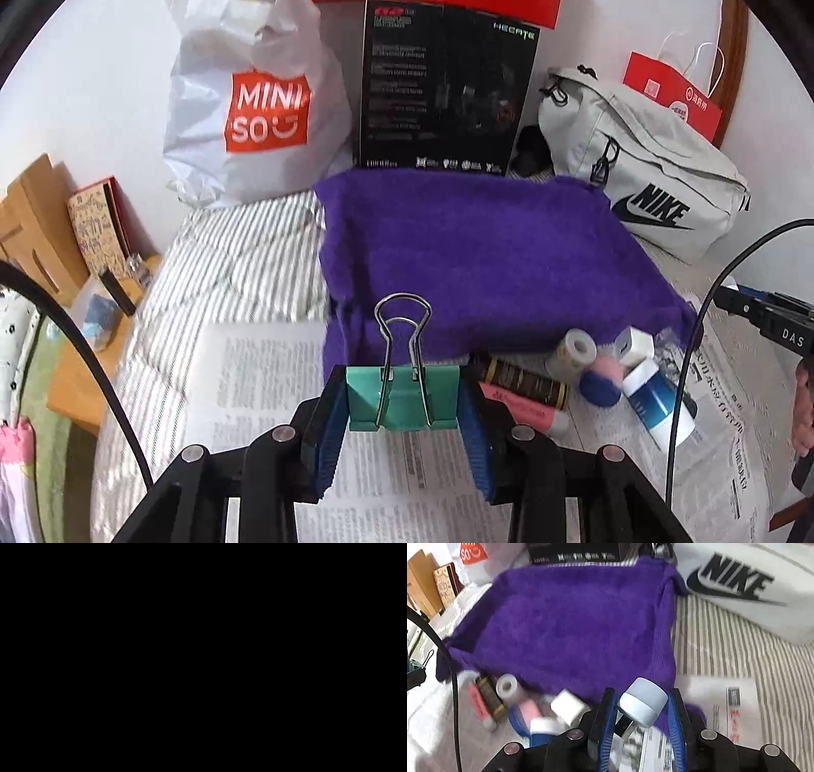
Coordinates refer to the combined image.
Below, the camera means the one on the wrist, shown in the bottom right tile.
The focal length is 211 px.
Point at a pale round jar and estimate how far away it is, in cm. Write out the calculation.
Location: (644, 703)
Edge pixels: (627, 688), (659, 715)
Span in the image = sqrt((659 - 627)**2 + (715 - 688)**2) = 42 px
True span ~ 2.2 cm
Distance = focal length * true span / span in the image = 211 * 2.2 / 42 = 11.1 cm
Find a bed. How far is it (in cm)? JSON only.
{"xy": [792, 682], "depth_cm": 21.0}
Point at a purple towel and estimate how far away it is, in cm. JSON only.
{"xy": [576, 627], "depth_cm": 27.5}
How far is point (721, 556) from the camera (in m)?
0.231
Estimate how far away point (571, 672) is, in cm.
23.0
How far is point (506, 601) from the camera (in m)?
0.326
